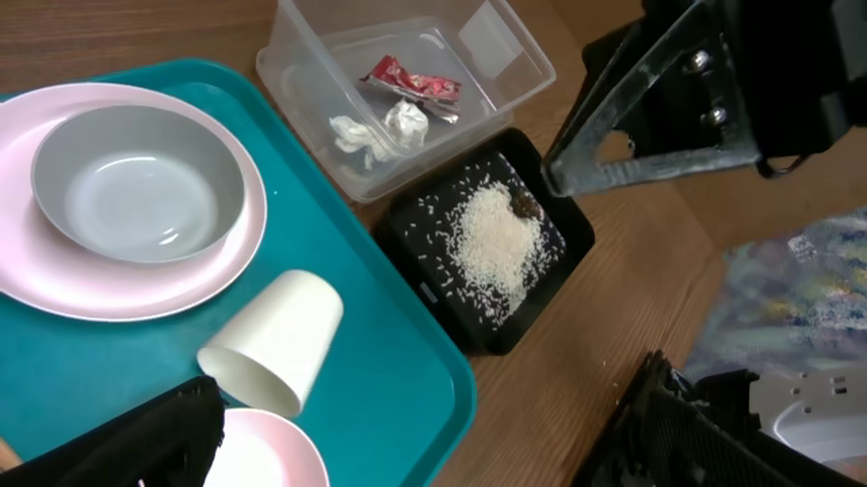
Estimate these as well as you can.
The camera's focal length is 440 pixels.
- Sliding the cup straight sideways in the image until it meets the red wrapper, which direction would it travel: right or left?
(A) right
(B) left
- A
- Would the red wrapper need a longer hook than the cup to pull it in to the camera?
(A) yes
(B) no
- A
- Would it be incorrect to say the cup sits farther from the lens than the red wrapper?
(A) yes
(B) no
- A
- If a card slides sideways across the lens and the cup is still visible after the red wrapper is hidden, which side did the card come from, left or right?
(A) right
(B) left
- A
